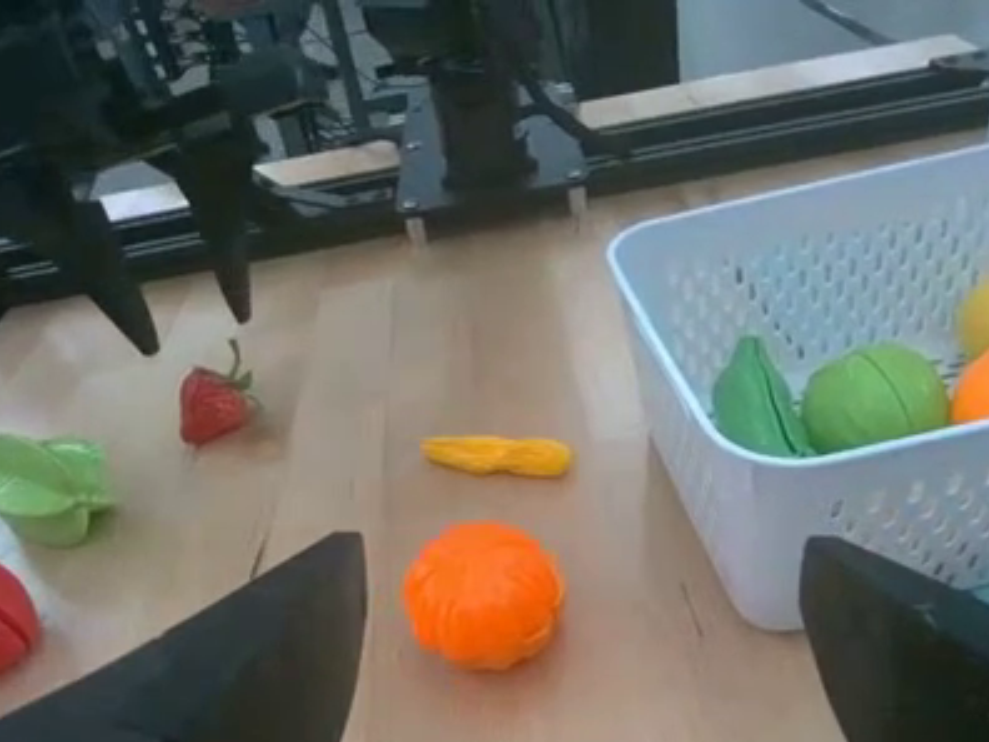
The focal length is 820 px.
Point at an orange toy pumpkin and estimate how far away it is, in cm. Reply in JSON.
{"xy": [483, 585], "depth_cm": 26.0}
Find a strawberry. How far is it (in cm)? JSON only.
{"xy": [216, 400], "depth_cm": 39.0}
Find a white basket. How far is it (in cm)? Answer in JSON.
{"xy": [827, 266], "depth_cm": 33.7}
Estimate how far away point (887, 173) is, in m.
0.32
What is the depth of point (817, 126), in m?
0.54
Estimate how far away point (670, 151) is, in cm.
54.6
